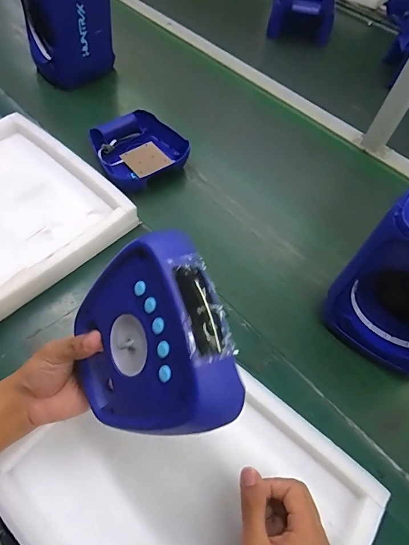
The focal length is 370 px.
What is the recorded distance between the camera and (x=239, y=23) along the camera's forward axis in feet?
5.14

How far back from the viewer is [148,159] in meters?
0.72

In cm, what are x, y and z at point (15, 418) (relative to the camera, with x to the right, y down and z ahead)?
(-19.8, 15.3, 36.9)

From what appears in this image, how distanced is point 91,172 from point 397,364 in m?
0.57

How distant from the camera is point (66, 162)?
65.7 centimetres

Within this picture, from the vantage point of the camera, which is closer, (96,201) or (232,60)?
(96,201)

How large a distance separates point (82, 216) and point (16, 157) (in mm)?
194

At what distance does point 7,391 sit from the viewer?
37.1 centimetres

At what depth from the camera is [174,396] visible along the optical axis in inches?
10.52

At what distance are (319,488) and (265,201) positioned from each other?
2.376ft

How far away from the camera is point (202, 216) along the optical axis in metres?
0.70

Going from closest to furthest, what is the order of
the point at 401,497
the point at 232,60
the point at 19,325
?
the point at 401,497
the point at 19,325
the point at 232,60

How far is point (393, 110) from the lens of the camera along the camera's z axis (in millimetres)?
781

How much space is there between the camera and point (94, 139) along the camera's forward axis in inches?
28.46

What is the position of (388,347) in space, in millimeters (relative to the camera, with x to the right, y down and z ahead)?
(252, 104, 527)

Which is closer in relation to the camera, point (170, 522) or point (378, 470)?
point (170, 522)

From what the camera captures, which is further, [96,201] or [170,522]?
[96,201]

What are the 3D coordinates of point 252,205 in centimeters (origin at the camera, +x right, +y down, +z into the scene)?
(13.0, -18.4, 103.0)

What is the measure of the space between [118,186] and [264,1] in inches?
51.22

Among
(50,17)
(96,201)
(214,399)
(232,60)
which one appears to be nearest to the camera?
(214,399)

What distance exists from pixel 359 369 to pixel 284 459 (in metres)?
0.19

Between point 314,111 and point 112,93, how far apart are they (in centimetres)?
49.8

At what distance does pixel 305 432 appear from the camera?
44.9 centimetres
